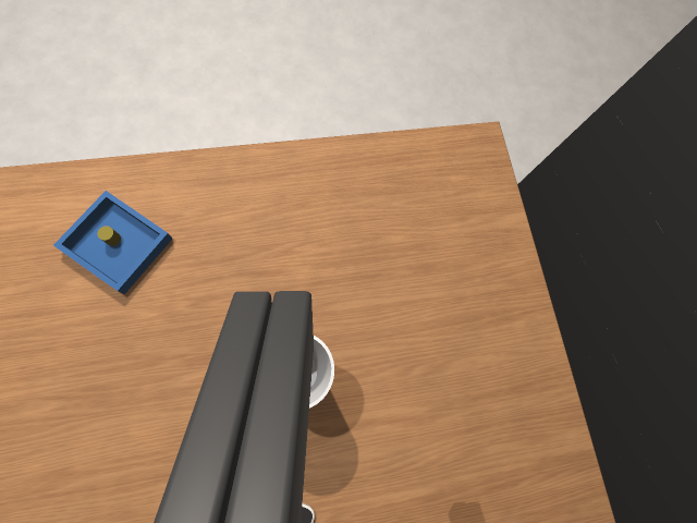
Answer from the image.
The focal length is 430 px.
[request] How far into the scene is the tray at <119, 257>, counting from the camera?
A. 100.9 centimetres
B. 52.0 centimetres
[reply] B
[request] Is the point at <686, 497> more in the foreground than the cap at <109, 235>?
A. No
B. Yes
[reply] A
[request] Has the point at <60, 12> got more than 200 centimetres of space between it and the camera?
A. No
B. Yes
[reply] A
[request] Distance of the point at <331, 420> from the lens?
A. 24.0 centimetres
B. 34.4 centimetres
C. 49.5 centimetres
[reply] C
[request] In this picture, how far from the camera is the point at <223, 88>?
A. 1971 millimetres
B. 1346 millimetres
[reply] B
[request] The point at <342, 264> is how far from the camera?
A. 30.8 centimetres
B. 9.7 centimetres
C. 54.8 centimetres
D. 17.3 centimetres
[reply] C
